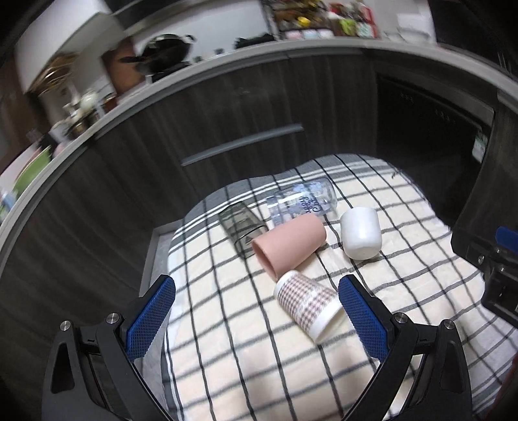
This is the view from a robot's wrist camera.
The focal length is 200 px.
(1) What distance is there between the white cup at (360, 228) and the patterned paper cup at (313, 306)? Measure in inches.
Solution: 5.3
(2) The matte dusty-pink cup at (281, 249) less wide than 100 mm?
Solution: Yes.
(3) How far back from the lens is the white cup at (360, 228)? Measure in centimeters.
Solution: 26.2
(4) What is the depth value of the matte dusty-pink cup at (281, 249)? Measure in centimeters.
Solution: 27.4
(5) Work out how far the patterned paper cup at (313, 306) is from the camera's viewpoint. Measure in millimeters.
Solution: 207
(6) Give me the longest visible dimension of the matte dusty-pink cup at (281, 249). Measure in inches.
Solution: 4.7
